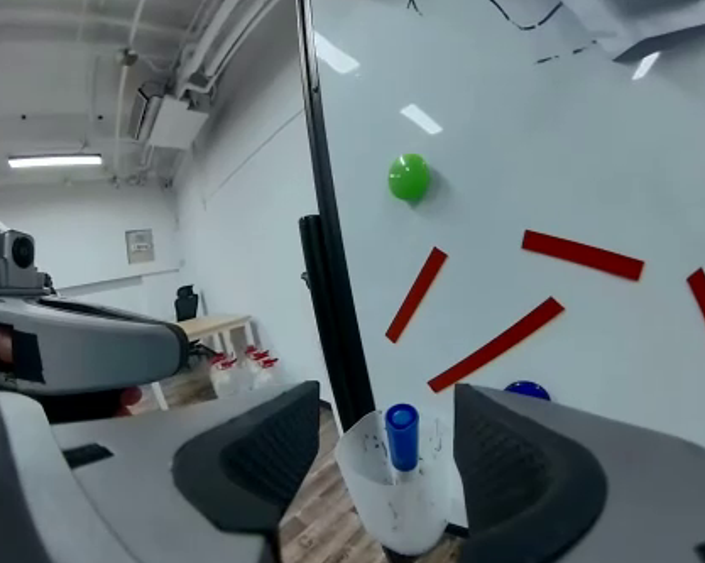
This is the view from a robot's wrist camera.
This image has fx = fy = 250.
[request] As seen in the photo, which lies farther from the camera: the blue-capped marker seen at (403, 435) or point (450, 430)?
[reply] Point (450, 430)
[request] How far off is point (369, 173) from whoever took this picture? [mm]
[reply] 174 mm
[request] What distance is point (492, 251) from the camera at? [mm]
[reply] 128 mm
